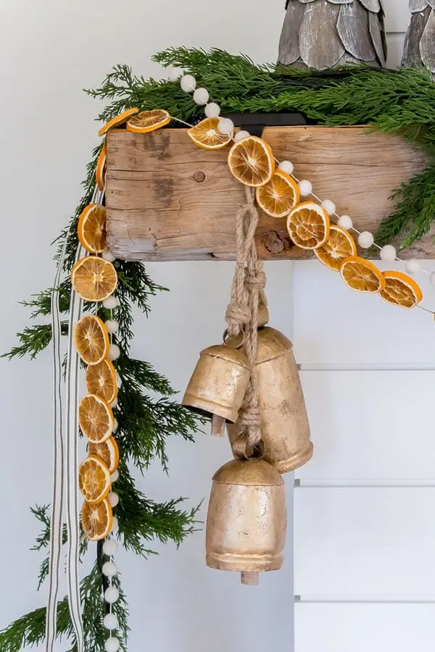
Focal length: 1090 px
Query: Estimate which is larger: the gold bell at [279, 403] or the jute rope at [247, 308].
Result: That's the jute rope.
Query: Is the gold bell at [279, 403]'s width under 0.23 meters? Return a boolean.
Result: true
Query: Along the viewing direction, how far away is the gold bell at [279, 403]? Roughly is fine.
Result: Approximately 1.4 meters.
